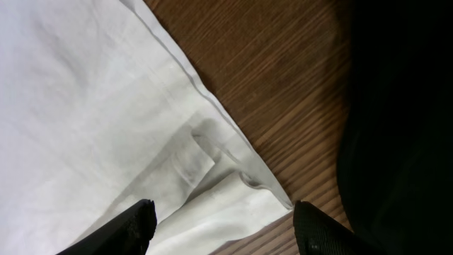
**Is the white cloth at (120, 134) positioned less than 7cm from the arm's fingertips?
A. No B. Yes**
A

